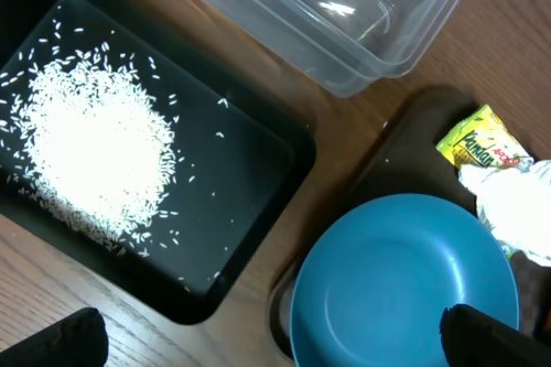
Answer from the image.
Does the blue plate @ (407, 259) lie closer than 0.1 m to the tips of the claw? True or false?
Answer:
false
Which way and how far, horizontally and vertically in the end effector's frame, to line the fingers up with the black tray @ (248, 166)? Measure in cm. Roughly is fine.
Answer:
2 cm left / 4 cm down
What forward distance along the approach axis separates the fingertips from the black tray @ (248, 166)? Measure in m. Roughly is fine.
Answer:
0.23 m
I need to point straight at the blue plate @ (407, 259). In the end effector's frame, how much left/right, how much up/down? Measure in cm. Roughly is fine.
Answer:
13 cm right / 13 cm down
